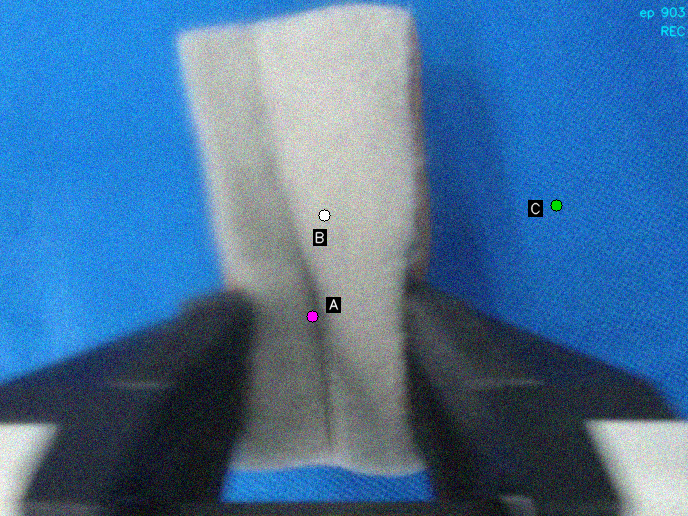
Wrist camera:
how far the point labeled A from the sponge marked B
23 millimetres
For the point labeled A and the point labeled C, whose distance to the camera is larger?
the point labeled C
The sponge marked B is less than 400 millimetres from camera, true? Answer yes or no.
yes
